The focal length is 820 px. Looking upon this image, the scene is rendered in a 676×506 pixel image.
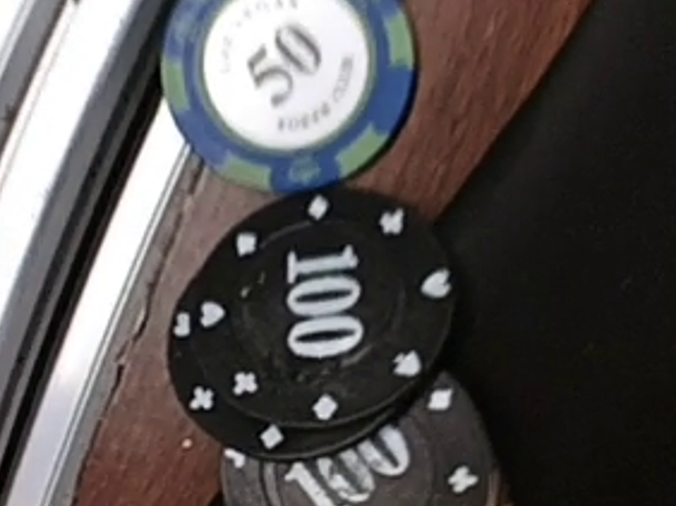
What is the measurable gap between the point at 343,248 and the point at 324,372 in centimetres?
1.8

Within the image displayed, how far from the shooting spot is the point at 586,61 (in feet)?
0.371

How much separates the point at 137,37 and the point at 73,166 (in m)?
0.024

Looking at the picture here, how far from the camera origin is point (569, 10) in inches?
4.71

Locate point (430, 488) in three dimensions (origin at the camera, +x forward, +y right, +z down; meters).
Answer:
(0.112, 0.013, 0.033)

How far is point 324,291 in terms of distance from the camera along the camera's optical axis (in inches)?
4.50

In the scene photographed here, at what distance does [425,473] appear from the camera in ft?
0.367

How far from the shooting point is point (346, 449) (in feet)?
0.362

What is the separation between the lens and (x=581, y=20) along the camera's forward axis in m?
0.113

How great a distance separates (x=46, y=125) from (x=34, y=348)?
0.038 m

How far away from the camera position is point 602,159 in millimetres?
116

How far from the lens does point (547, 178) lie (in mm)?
116

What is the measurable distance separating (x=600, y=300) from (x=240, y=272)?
0.054 meters

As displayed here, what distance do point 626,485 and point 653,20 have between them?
0.074 m

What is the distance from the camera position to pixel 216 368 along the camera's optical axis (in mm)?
112

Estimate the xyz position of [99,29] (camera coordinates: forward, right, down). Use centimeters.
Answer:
(12.5, -3.9, -3.5)

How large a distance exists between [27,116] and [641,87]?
98 mm

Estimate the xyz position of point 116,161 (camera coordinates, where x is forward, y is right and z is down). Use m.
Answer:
(0.129, -0.036, -0.014)

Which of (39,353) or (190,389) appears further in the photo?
(39,353)

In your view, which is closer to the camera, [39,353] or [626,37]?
[626,37]
